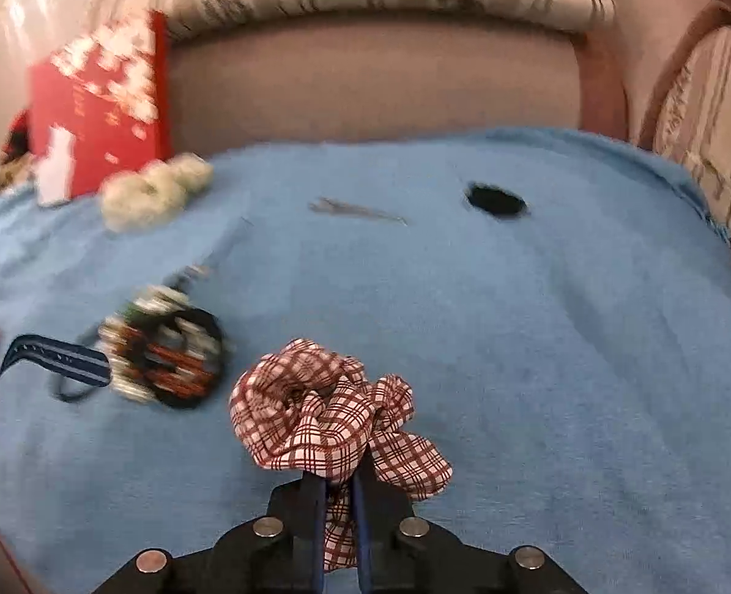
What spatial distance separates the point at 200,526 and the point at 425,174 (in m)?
0.333

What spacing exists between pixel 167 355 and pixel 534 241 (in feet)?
0.855

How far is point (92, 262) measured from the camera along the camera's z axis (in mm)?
276

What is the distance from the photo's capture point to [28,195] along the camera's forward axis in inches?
16.71

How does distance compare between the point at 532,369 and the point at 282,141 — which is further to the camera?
the point at 282,141

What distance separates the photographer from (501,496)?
0.140 metres

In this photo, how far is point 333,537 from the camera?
0.303 ft

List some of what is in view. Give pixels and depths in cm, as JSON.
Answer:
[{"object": "red-checked scrunchie", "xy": [327, 416], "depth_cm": 10.4}]

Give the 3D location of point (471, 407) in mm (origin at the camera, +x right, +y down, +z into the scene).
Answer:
(52, 53, 173)

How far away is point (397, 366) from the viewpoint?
193mm

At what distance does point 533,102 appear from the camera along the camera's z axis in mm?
412

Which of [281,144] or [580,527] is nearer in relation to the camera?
[580,527]

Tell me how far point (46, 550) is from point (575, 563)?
0.266 metres

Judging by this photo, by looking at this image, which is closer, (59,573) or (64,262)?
(59,573)

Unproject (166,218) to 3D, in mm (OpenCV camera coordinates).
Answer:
(-184, -80, 315)

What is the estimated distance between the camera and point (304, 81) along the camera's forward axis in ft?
1.378

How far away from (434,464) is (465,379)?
0.085 metres

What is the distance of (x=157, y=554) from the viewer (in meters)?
0.054
